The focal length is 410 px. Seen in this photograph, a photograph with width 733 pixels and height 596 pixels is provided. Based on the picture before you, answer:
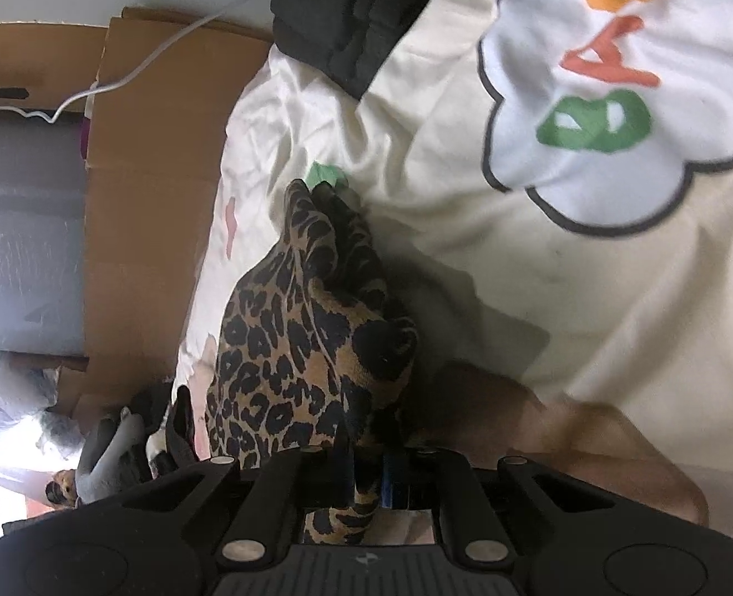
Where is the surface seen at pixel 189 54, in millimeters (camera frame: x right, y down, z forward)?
(-210, -297, 406)

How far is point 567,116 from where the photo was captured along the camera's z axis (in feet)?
0.406

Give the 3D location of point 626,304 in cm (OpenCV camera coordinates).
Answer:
(7.5, 0.0, 10.4)

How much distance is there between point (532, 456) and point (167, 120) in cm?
54.7

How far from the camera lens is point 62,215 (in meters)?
0.588

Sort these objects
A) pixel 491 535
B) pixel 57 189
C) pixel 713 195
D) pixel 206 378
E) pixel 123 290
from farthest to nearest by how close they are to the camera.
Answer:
pixel 123 290
pixel 57 189
pixel 206 378
pixel 713 195
pixel 491 535

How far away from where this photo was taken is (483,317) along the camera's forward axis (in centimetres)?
14.6

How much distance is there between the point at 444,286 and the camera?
0.536 feet

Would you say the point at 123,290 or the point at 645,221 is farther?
the point at 123,290

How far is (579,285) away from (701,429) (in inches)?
2.27

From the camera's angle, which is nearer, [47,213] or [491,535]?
[491,535]

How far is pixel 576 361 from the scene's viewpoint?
0.115m

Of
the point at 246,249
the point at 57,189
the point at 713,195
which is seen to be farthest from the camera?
the point at 57,189

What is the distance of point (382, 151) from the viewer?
203 mm

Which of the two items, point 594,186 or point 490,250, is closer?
point 594,186

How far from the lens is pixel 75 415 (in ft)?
2.831

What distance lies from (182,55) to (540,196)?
46.9 cm

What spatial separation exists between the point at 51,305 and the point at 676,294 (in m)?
0.958

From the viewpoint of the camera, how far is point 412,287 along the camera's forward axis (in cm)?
17.9

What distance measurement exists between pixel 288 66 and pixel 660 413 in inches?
14.07

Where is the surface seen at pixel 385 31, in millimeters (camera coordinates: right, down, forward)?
(11, -154, 204)

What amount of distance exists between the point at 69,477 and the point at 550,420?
1.190 meters

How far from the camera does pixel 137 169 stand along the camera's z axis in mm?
507
